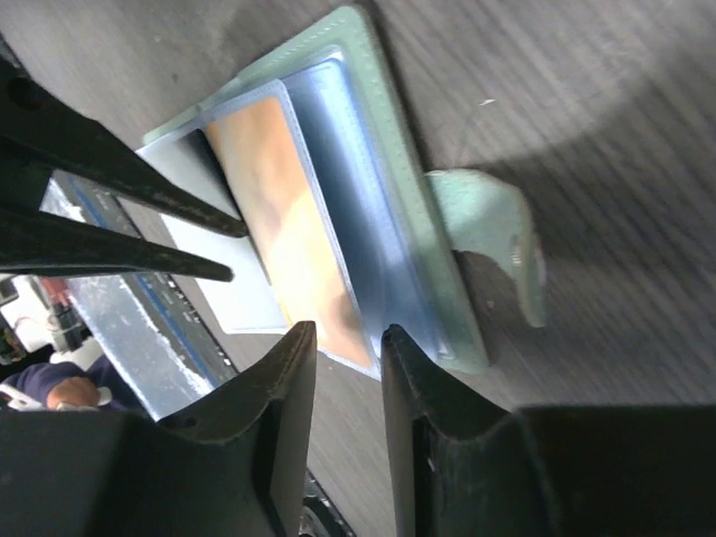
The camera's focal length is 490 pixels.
Compare the depth of the surface at x=341, y=257 and the surface at x=484, y=83; which is closer to the camera? The surface at x=484, y=83 is in front.
Which has the larger distance to the camera, the surface at x=508, y=407 or the surface at x=410, y=376? It's the surface at x=508, y=407.
How far into the scene is the surface at x=642, y=258, counting from the camera? No need to be exact. It's 9 centimetres away.
Which is farther away in this picture, the surface at x=661, y=376 or the surface at x=237, y=67? The surface at x=237, y=67 sits farther back.
Tell me the distance between the surface at x=661, y=376 and the surface at x=410, y=376. No need to be exact. 6 centimetres or so.
